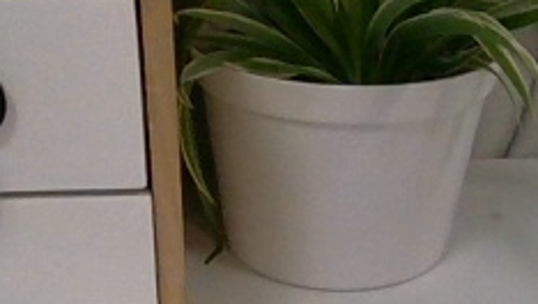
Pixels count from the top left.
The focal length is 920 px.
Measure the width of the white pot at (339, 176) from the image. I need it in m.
0.138 m

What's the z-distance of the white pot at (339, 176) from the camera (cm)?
48.7 cm

